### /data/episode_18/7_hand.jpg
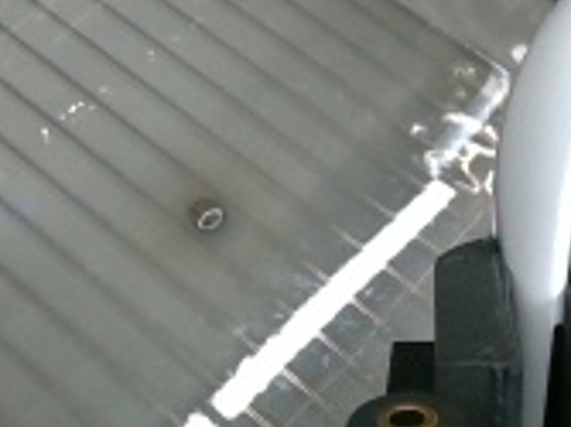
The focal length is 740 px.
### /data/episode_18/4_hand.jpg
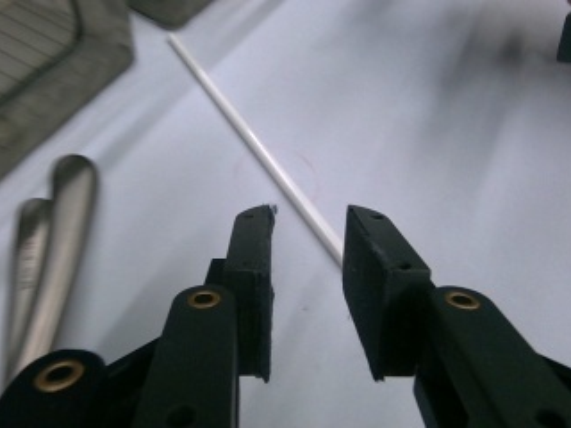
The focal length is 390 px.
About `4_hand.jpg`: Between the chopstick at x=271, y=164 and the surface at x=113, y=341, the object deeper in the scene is the chopstick at x=271, y=164.
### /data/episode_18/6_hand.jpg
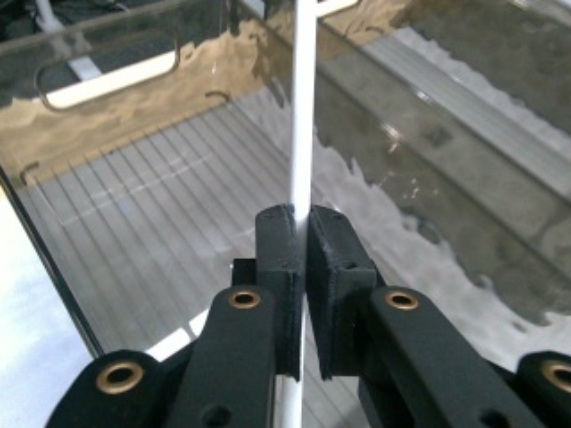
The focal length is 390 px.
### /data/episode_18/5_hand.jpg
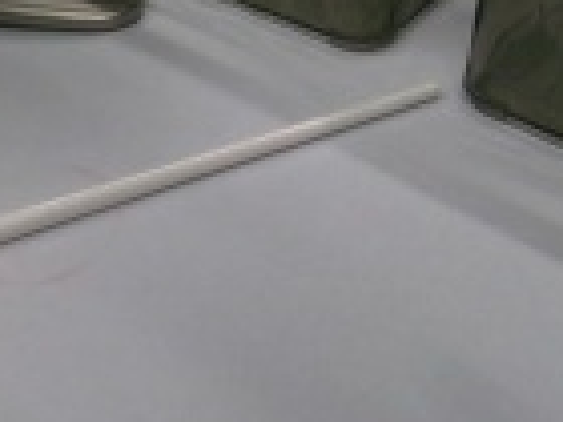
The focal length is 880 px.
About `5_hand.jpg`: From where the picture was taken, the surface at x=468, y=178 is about 21 cm away.
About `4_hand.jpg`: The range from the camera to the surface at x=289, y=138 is 19 cm.
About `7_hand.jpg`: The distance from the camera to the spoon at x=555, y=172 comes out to 9 cm.
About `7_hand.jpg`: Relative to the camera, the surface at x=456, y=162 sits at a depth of 17 cm.
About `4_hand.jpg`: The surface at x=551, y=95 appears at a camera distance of 25 cm.
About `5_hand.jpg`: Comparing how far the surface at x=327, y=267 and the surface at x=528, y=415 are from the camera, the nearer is the surface at x=528, y=415.
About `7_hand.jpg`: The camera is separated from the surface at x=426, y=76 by 18 cm.
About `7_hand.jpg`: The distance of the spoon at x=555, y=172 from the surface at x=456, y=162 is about 8 cm.
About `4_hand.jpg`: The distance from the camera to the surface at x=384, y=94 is 22 cm.
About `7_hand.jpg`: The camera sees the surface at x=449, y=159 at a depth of 17 cm.
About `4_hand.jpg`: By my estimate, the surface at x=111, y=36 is 17 cm from the camera.
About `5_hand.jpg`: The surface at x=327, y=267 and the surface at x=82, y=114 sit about 8 cm from each other.
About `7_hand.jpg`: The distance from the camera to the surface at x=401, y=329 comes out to 15 cm.
